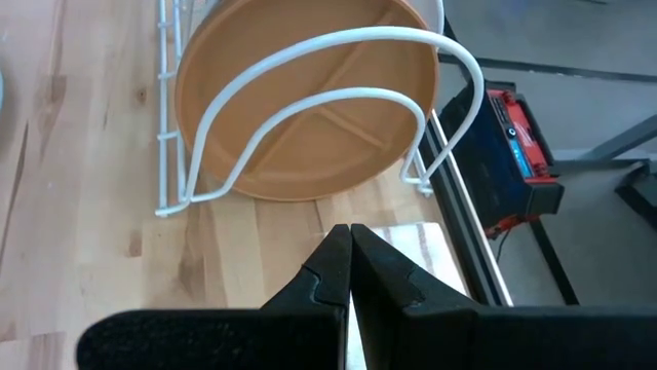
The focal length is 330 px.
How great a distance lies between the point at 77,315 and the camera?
0.732 ft

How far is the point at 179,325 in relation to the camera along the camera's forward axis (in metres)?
0.03

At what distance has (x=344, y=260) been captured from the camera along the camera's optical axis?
0.08m

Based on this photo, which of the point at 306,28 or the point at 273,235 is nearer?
the point at 306,28

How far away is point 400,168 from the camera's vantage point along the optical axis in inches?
13.73

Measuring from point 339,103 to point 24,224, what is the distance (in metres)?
0.24

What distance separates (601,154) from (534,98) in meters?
0.45

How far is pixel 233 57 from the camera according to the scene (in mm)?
207

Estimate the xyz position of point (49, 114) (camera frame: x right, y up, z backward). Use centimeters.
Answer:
(-23.5, 5.8, -28.0)

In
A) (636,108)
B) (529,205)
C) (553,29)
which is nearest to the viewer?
(529,205)

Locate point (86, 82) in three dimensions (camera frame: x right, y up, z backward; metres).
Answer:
(-0.220, 0.091, -0.303)

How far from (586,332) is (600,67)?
9.717ft

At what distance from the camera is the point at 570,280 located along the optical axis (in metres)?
1.36

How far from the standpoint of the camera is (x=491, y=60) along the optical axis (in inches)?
77.13

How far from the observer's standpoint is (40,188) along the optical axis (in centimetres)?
25.3

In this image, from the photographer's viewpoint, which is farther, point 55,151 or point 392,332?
point 55,151

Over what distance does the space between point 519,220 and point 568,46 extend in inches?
74.03

